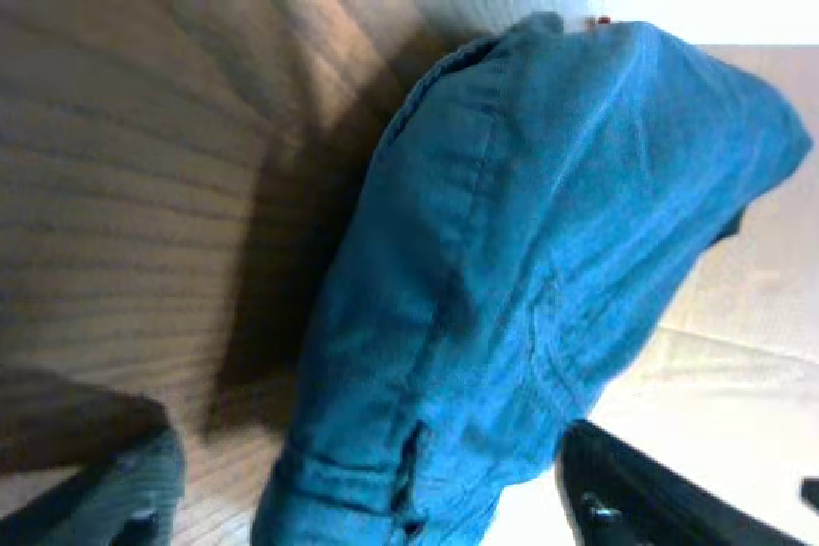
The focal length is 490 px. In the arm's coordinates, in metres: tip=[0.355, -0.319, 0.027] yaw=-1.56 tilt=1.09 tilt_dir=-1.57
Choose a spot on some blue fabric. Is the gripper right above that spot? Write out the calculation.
Blue fabric: pixel (493, 243)
Spot straight below the gripper: (218, 388)
Error right in the picture ≈ 0.049 m
Error up in the picture ≈ 0.026 m
Picture right, in the arm's axes = (cos(yaw), sin(yaw)) = (cos(-1.56), sin(-1.56)) = (0.011, -1.000)
Picture up, in the arm's axes = (-sin(yaw), cos(yaw)) = (1.000, 0.011)
Move = error right × picture right + error up × picture up = 0.049 × (0.011, -1.000) + 0.026 × (1.000, 0.011) = (0.027, -0.049) m
Goal = tip + move = (0.355, -0.319) + (0.027, -0.049) = (0.382, -0.368) m
Distance to move = √(0.027² + (-0.049)²) = 0.056 m
Lined up (within 0.02 m)? 0.056 ≥ 0.02, so no
